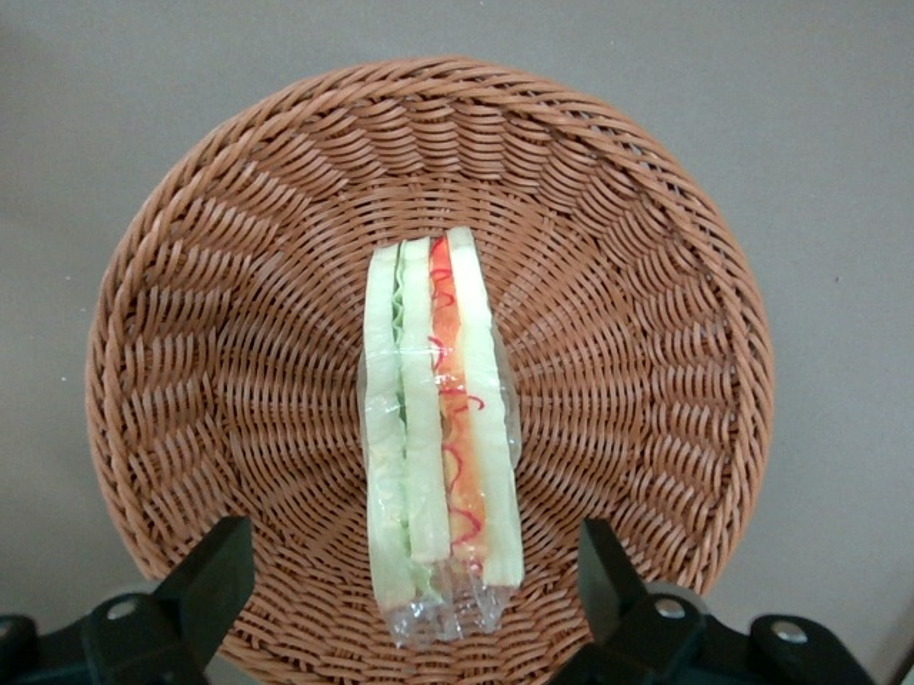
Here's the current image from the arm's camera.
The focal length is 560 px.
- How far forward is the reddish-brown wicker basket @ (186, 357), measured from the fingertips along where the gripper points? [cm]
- around 10.4 cm
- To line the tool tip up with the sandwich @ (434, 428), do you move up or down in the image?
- up
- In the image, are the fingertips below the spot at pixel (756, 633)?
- no
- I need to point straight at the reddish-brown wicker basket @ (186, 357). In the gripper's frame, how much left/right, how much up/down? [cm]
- left: 11.7 cm; up: 3.2 cm
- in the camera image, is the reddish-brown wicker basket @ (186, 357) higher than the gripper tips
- yes
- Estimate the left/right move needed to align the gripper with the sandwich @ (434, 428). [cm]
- right: 0.4 cm
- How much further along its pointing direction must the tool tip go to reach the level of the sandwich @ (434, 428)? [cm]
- around 2.7 cm
